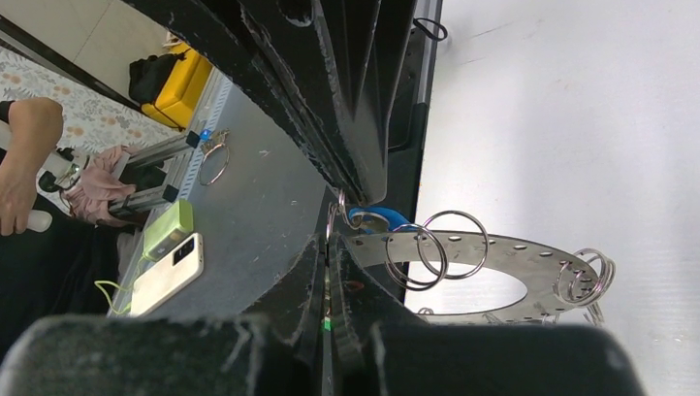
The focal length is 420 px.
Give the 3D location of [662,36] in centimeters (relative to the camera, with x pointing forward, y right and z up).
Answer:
(37.8, 27.7, 14.3)

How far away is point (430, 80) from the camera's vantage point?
52.8 centimetres

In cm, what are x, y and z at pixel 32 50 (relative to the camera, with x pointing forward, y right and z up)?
(213.7, -170.0, 78.6)

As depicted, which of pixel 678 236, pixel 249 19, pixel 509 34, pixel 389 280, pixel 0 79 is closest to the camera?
pixel 249 19

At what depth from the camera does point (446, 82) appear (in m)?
0.507

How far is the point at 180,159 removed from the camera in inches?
33.31

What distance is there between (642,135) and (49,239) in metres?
1.034

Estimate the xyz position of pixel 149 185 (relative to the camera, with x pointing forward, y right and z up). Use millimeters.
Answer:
(879, -431, 26)

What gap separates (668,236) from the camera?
305 mm

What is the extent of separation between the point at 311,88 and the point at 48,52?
275.9cm

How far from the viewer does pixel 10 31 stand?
6.788ft

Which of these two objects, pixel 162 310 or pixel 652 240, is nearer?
pixel 652 240

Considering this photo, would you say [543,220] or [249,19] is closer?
[249,19]

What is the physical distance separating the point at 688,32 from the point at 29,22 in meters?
2.773

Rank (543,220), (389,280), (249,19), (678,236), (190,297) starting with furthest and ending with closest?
(190,297), (389,280), (543,220), (678,236), (249,19)

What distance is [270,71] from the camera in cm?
11.5

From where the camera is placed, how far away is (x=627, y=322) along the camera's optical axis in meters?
0.295

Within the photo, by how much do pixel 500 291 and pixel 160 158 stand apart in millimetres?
790

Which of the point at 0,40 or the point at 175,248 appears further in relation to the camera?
the point at 0,40

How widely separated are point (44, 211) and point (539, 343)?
41.37 inches

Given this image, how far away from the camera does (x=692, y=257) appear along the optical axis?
292 mm

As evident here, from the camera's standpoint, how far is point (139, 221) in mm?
880

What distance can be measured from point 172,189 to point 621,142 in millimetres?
704
